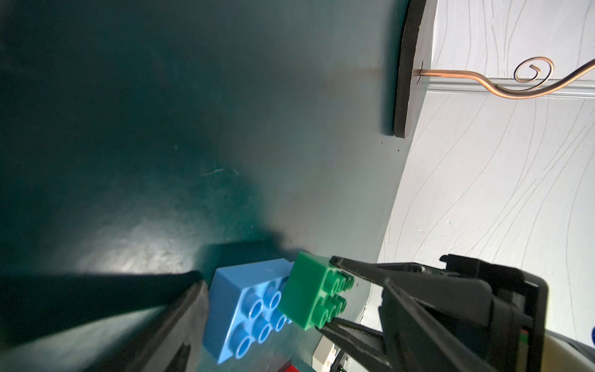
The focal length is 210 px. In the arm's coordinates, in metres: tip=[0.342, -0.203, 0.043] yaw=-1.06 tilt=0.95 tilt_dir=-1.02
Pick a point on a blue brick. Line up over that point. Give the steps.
Blue brick: pixel (244, 293)
Spot straight below the gripper: (261, 276)
Gap right in the image: about -0.012 m
Gap up in the image: about 0.002 m
Image right, in the arm's axes = (cos(yaw), sin(yaw)) = (cos(-1.06), sin(-1.06)) = (0.489, -0.872)
Image up, in the arm's axes = (-sin(yaw), cos(yaw)) = (0.872, 0.489)
Move = gap right * image right + gap up * image up = -0.012 * (0.489, -0.872) + 0.002 * (0.872, 0.489) = (-0.004, 0.011) m
Goal = tip + move = (0.342, -0.203) + (-0.004, 0.011) = (0.338, -0.192) m
Distance to move = sqrt((-0.004)^2 + 0.011^2) = 0.012 m
Lined up before moving (within 0.02 m)? 0.012 < 0.02, so yes
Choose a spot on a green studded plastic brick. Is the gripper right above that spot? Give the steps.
Green studded plastic brick: pixel (310, 304)
Spot straight below the gripper: (261, 276)
Gap right in the image: about 0.013 m
Gap up in the image: about -0.018 m
Image right, in the arm's axes = (cos(yaw), sin(yaw)) = (cos(-1.06), sin(-1.06)) = (0.489, -0.872)
Image up, in the arm's axes = (-sin(yaw), cos(yaw)) = (0.872, 0.489)
Move = gap right * image right + gap up * image up = 0.013 * (0.489, -0.872) + (-0.018) * (0.872, 0.489) = (-0.009, -0.020) m
Goal = tip + move = (0.342, -0.203) + (-0.009, -0.020) = (0.333, -0.223) m
Distance to move = sqrt((-0.009)^2 + (-0.020)^2) = 0.022 m
Lined up (within 0.02 m)? 0.022 >= 0.02, so no
